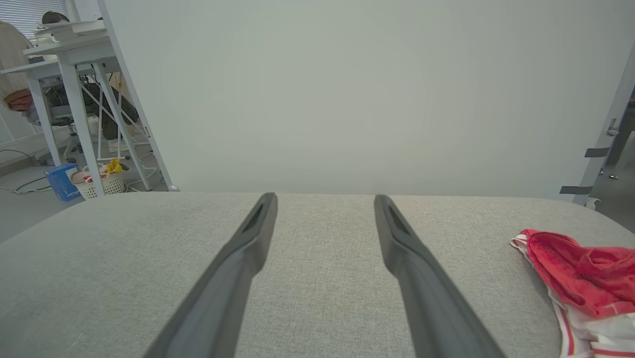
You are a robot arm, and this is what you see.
What's the camera depth reading for the point at (x=537, y=332)? Use centimeters. Answer in JSON. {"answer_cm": 20.3}
If I'm looking through this camera, how far away is the garment @ (x=576, y=278)? Use centimeters. Answer in JSON. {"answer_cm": 22.4}
At what distance from the camera does the point at (x=228, y=109) appear? Use centimeters. Answer in JSON. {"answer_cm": 66.6}
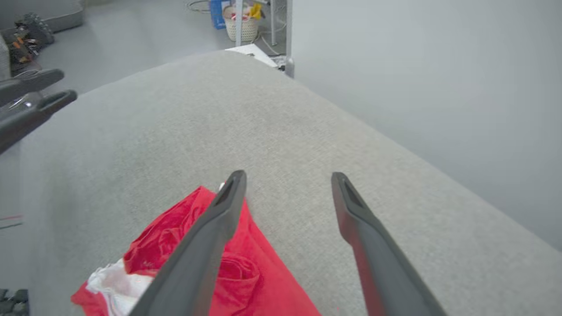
What's the camera depth reading for the red garment @ (x=268, y=277)? Use centimeters. Answer in JSON. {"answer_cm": 18.6}
If I'm looking through this camera, how far away is the point at (x=277, y=101)? Use centimeters. Answer in JSON. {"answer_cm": 40.8}
At what distance from the camera does the point at (x=55, y=296) appear? Use centimeters. Answer in JSON. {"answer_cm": 21.3}
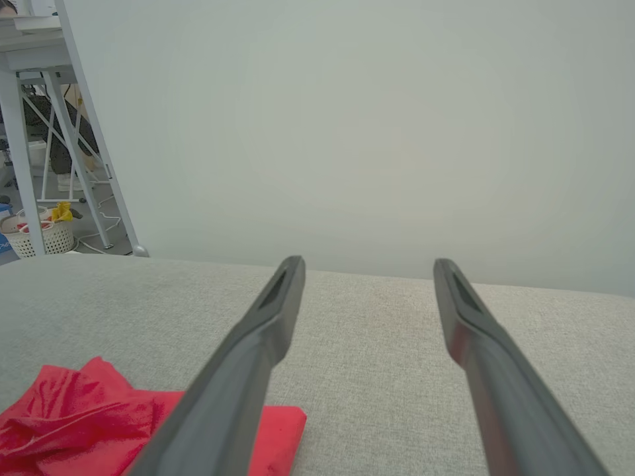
What's the camera depth reading for the point at (x=10, y=129)? Use centimeters. Answer in JSON. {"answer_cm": 107.3}
If I'm looking through this camera, how far away is the point at (x=88, y=78)? Use centimeters. Answer in JSON. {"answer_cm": 73.6}
At what distance from the camera does the point at (x=49, y=356) appear? Use centimeters. Answer in JSON. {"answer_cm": 35.3}
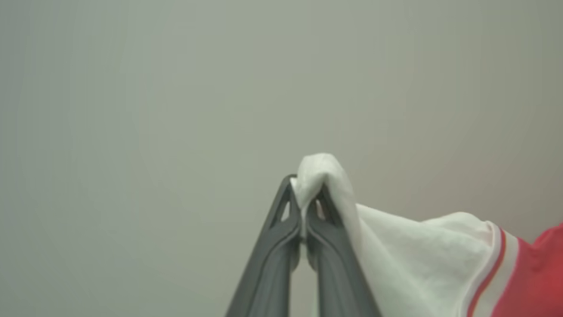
What's the camera depth reading for the point at (x=412, y=208)? Use centimeters. Answer in JSON. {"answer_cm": 27.8}
If I'm looking through this camera, how far away is the point at (x=470, y=279)? Use centimeters. Answer in JSON. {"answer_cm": 23.7}
At what distance from the camera does the point at (x=52, y=133) appear? Use centimeters. Answer in JSON. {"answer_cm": 31.2}
